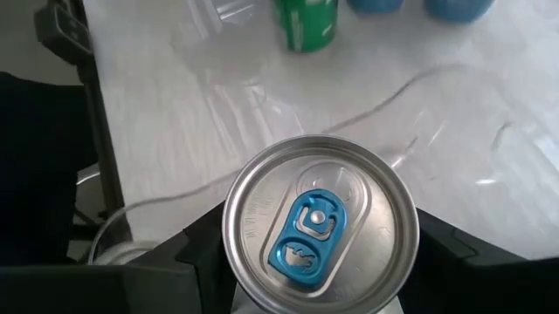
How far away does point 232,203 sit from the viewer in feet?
0.26

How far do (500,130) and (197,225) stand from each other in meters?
0.29

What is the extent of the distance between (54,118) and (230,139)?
0.42 meters

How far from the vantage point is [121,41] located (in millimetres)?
348

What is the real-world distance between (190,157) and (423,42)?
27.1 cm

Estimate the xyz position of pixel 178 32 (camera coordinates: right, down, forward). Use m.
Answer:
(-0.127, -0.151, 0.341)

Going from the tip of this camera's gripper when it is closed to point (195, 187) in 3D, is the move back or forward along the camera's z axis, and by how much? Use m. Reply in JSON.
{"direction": "forward", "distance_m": 0.170}

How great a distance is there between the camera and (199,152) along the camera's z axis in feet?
0.95

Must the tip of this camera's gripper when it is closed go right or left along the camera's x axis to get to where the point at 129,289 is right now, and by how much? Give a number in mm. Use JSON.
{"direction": "left", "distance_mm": 32}

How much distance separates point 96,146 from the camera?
0.30 meters

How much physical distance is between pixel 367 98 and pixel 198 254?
0.845 ft

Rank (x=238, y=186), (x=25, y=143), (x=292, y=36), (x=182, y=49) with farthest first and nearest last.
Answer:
(x=25, y=143)
(x=182, y=49)
(x=292, y=36)
(x=238, y=186)

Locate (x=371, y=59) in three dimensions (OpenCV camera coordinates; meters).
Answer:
(0.092, -0.103, 0.297)

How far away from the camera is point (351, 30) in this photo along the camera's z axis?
0.31 m

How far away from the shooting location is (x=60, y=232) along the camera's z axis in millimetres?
554

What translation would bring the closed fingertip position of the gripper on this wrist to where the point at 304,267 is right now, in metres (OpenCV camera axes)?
(-0.005, 0.011, -0.034)

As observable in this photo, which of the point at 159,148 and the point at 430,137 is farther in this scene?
the point at 159,148

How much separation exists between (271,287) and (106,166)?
28.8 centimetres

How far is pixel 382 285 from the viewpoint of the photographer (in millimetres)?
71

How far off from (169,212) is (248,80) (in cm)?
15.9

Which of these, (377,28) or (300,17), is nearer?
(300,17)

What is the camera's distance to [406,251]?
2.85 inches

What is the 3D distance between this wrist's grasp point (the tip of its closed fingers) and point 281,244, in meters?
0.04

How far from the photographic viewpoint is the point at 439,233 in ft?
0.24

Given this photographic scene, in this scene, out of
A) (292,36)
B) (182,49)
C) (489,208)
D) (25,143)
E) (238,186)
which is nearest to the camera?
(238,186)

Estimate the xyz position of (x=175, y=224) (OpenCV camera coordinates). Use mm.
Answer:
(-103, 65, 271)

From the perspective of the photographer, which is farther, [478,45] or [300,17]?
[478,45]
